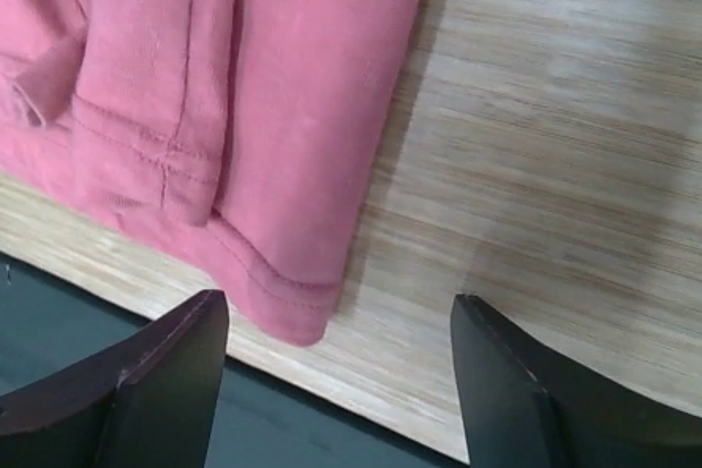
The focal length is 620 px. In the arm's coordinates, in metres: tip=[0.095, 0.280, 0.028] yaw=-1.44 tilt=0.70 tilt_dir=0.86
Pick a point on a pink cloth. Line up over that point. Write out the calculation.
Pink cloth: at (166, 40)
Going straight down, the gripper lands at: (371, 283)
Error right in the picture ≈ -0.046 m
Error up in the picture ≈ 0.062 m
Picture right, in the arm's axes = (cos(yaw), sin(yaw)) = (cos(-1.44), sin(-1.44)) = (0.130, -0.991)
Picture up, in the arm's axes = (-sin(yaw), cos(yaw)) = (0.991, 0.130)
Move = error right · picture right + error up · picture up = -0.046 · (0.130, -0.991) + 0.062 · (0.991, 0.130) = (0.055, 0.054) m
Goal = tip + move = (0.095, 0.280) + (0.055, 0.054) = (0.150, 0.334) m
Length of the move = √(0.055² + 0.054²) = 0.077 m
Lined up to begin with (within 0.02 m)? 0.077 ≥ 0.02, so no
